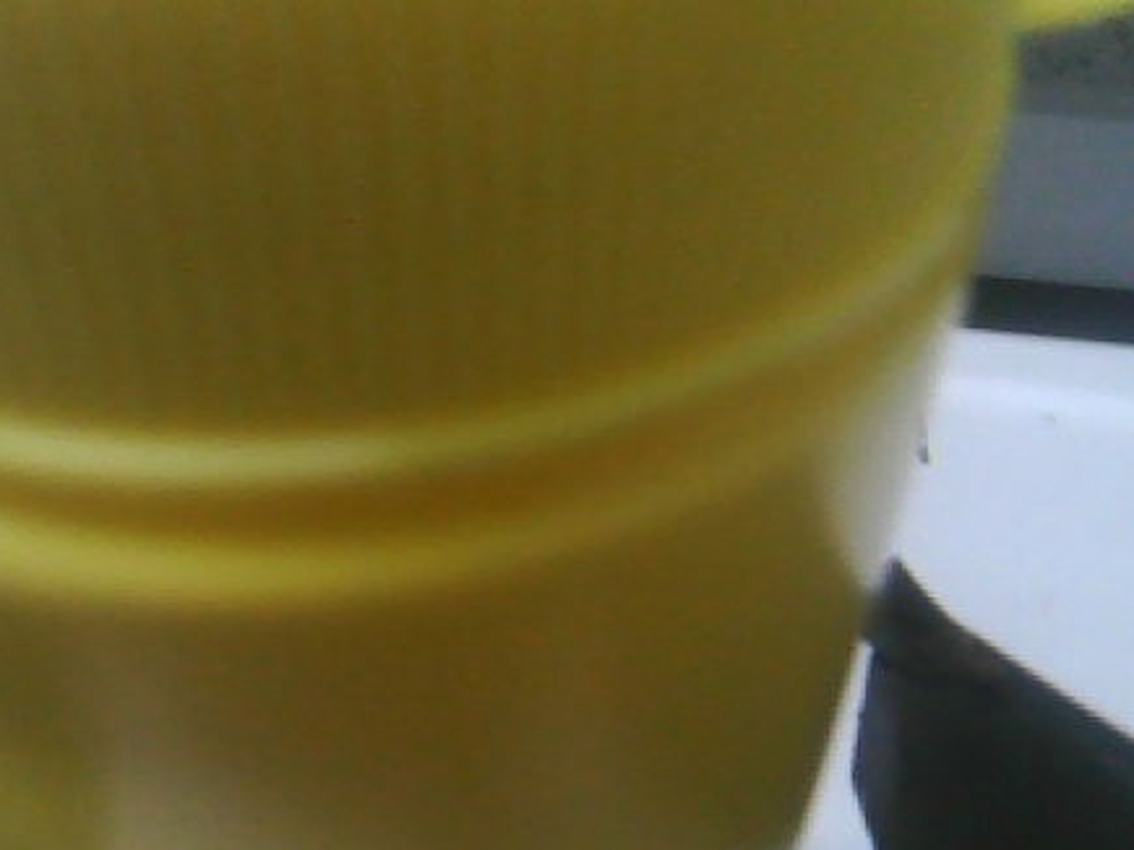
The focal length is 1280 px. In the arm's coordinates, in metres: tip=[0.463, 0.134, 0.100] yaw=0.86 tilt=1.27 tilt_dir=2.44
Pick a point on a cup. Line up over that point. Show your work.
Cup: at (298, 272)
Where the gripper would land: (440, 826)
Error right in the picture ≈ -0.014 m
Error up in the picture ≈ 0.053 m
Picture right, in the arm's axes = (cos(yaw), sin(yaw)) = (cos(0.86), sin(0.86)) = (0.652, 0.758)
Picture up, in the arm's axes = (-sin(yaw), cos(yaw)) = (-0.758, 0.652)
Move = error right × picture right + error up × picture up = -0.014 × (0.652, 0.758) + 0.053 × (-0.758, 0.652) = (-0.049, 0.024) m
Target = tip + move = (0.463, 0.134) + (-0.049, 0.024) = (0.414, 0.158) m
Distance to move = √((-0.049)² + 0.024²) = 0.055 m
Already lined up (within 0.02 m)? 0.055 ≥ 0.02, so no
